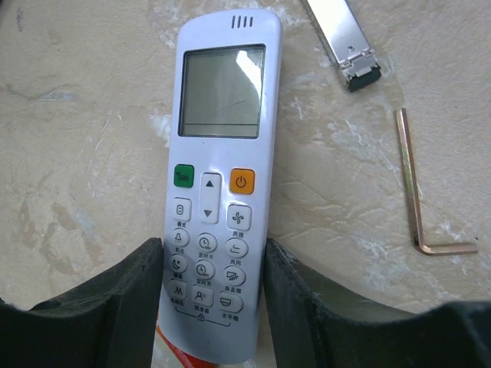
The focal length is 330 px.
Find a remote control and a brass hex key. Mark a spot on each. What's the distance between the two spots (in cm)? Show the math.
Remote control: pixel (221, 153), depth ≈ 13.0 cm
Brass hex key: pixel (413, 193), depth ≈ 13.3 cm
Difference in the image plane ≈ 7.9 cm
Depth difference = 13.3 - 13.0 = 0.3 cm
Straight-line distance = √(difference in the image plane² + depth difference²) = √(7.9² + 0.3²) = 7.9 cm
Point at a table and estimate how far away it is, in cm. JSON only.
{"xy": [40, 153], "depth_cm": 18.3}
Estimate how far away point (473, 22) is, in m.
0.13
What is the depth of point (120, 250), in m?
0.17
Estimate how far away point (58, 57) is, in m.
0.18
